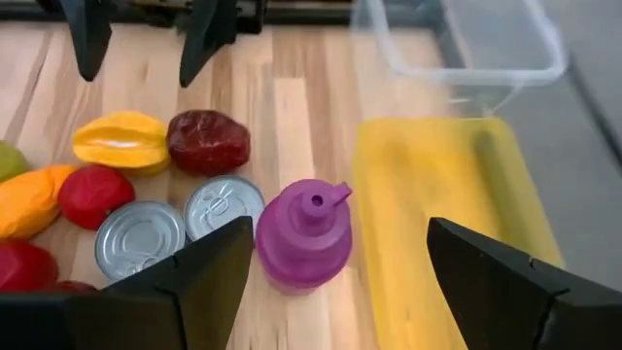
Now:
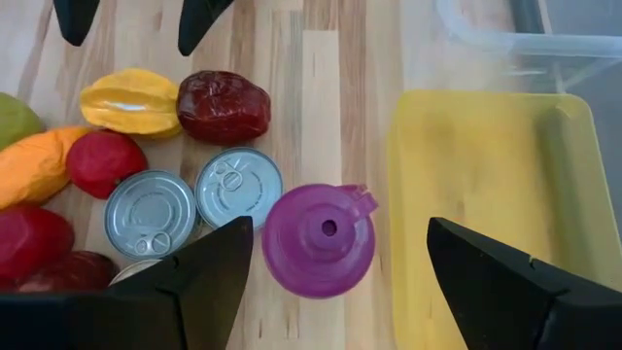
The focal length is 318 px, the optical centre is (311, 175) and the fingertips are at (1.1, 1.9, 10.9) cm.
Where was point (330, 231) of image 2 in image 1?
[318, 203]
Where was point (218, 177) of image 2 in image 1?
[205, 203]
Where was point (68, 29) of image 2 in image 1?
[85, 66]
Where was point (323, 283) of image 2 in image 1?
[314, 261]
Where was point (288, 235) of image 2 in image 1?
[280, 223]
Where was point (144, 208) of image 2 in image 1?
[134, 236]
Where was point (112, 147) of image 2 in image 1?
[104, 179]
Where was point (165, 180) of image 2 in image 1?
[155, 209]
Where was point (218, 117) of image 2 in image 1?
[205, 148]
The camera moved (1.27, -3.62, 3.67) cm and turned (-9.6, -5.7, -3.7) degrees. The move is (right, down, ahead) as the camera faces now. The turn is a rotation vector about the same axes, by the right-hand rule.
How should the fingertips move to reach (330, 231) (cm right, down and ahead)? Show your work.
Match in image 1: (318, 203)
Lens distortion: small
With the camera's turn undone = (318, 203) rotated by (9.6, 5.7, 3.7) degrees = (350, 151)
Disparity in y = 151 - 231 = -80 px
Pixels from centre = 151 - 175 = -24 px
Depth = (focal length * move down - pixels from centre * move ahead) / disparity = (318 * (-3.62) - (-24) * 3.67) / (-80) = (-1151.16 - (-88.08)) / (-80) = -1063.08 / (-80) = 13.3 cm
Right of the camera = (x - centre x) * depth / focal length = (330 - 311) * 13.3 / 318 = 0.8 cm
Down from the camera = (y - centre y) * depth / focal length = (231 - 175) * 13.3 / 318 = 2.3 cm
From the fingertips = (right, down, depth) - fingertips = (0.8, 2.3, 13.3) - (1.1, 1.9, 10.9) = (-0.3, 0.4, 2.4) cm
Between the fingers? no
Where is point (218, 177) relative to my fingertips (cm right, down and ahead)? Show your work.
Match in image 1: (205, 203)
Lens distortion: small
With the camera's turn undone = (205, 203) rotated by (9.6, 5.7, 3.7) degrees = (239, 144)
Disparity in y = 144 - 177 = -33 px
Pixels from centre = 144 - 175 = -31 px
Depth = (focal length * move down - pixels from centre * move ahead) / disparity = (318 * (-3.62) - (-31) * 3.67) / (-33) = (-1151.16 - (-113.77)) / (-33) = -1037.39 / (-33) = 31.4 cm
Right of the camera = (x - centre x) * depth / focal length = (218 - 311) * 31.4 / 318 = -9.2 cm
Down from the camera = (y - centre y) * depth / focal length = (177 - 175) * 31.4 / 318 = 0.2 cm
From the fingertips = (right, down, depth) - fingertips = (-9.2, 0.2, 31.4) - (1.1, 1.9, 10.9) = (-10.3, -1.7, 20.5) cm
Between the fingers? no
